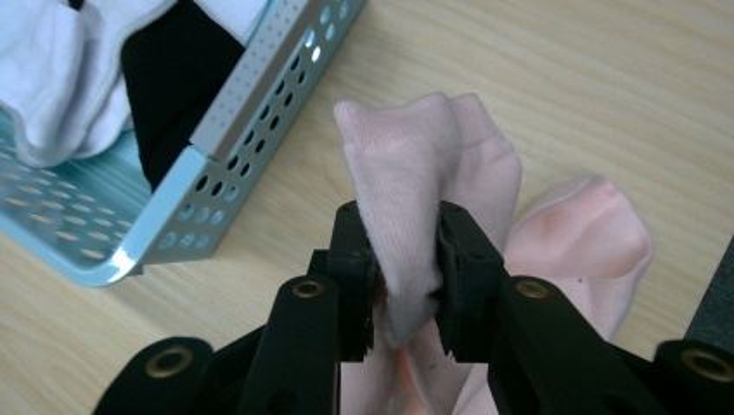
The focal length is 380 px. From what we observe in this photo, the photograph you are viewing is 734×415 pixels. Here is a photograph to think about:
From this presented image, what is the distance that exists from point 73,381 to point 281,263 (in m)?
0.143

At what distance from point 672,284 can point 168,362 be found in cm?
23.4

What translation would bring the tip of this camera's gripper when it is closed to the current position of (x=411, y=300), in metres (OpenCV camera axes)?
(0.000, 0.011, -0.034)

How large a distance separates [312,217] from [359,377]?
0.141 meters

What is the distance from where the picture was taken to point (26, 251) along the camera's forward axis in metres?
0.236

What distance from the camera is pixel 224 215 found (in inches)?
8.16

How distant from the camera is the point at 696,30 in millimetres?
209

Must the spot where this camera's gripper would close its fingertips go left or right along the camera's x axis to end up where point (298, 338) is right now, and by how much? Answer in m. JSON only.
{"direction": "left", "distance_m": 0.019}

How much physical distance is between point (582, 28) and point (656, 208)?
110mm

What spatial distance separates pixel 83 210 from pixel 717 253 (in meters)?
0.331

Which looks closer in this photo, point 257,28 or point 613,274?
point 613,274

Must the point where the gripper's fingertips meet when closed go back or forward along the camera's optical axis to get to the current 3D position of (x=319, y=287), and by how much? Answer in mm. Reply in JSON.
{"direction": "back", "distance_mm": 46}

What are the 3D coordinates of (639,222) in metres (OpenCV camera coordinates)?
(0.138, 0.007, 0.188)

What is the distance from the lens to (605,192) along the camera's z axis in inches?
7.74

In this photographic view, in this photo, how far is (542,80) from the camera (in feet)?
0.702

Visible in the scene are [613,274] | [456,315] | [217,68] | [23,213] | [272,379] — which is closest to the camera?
[272,379]

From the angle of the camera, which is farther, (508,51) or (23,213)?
(508,51)

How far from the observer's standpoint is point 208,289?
219mm

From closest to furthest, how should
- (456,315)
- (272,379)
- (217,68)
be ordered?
(272,379), (456,315), (217,68)

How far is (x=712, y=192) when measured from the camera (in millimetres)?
197

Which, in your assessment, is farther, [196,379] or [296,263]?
[296,263]

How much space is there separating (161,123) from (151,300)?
0.104 m

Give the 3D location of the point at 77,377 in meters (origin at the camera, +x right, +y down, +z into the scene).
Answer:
(-0.171, 0.100, 0.221)

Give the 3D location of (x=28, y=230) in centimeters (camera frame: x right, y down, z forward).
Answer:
(-13.2, 0.9, 14.6)

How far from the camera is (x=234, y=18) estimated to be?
234mm

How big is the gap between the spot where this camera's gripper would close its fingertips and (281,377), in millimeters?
70

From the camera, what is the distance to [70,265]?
0.141 metres
